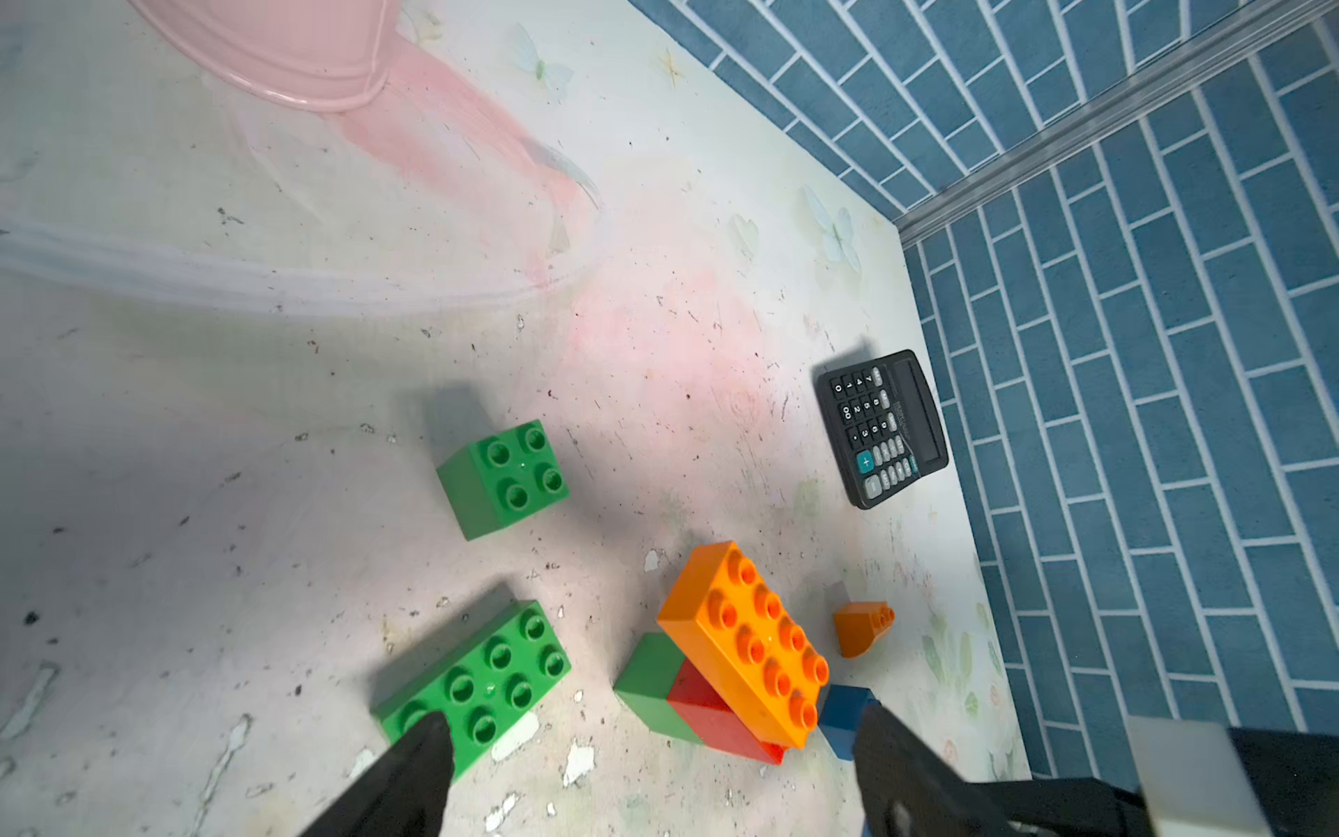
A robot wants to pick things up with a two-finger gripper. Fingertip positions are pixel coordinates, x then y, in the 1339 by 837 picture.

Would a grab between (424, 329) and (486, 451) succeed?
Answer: No

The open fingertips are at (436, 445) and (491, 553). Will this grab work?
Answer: Yes

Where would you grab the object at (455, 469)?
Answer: [[447, 576], [548, 422]]

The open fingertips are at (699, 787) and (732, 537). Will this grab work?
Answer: Yes

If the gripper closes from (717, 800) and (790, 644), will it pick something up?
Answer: Yes

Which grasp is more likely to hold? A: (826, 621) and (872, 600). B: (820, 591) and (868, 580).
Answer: A

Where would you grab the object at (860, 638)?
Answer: [[852, 588], [860, 673]]

